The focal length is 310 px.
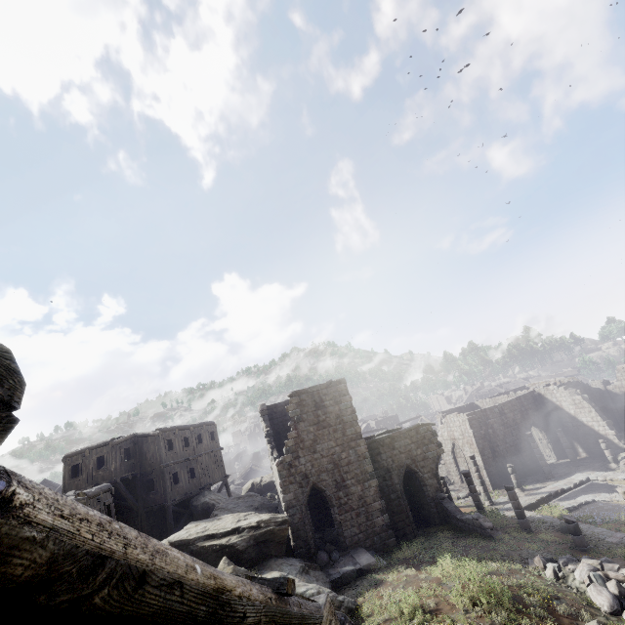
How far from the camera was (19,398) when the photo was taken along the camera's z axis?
1.04m

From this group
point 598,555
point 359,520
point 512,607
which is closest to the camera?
point 512,607

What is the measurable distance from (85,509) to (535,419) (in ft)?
136

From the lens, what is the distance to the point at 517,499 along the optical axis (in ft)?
62.6

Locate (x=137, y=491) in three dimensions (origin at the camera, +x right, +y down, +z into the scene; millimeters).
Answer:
(-13953, 14264, 24875)

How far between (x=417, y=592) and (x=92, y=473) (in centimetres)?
2407

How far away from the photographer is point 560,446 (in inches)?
1278

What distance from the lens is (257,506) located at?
22.4 meters

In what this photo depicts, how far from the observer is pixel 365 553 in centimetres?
1748

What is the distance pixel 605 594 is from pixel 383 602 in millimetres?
7915

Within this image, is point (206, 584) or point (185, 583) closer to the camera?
point (185, 583)

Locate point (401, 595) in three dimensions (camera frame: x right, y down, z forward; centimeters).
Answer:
(342, 1084, 1198)

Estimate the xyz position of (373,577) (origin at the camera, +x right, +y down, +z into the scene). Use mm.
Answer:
(2985, 12965, 15281)

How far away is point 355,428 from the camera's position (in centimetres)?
2106

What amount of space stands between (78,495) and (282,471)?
1065 centimetres

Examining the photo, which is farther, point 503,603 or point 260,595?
point 503,603

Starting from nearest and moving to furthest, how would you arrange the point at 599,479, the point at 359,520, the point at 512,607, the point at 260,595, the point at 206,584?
the point at 206,584
the point at 260,595
the point at 512,607
the point at 359,520
the point at 599,479

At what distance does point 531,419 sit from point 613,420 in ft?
37.0

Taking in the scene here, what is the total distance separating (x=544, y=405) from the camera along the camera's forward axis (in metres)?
33.7

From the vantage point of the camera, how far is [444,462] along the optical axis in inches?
1394

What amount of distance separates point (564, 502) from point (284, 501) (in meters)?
21.1

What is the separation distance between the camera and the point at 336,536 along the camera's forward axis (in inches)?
775

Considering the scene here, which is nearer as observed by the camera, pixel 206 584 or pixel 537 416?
pixel 206 584
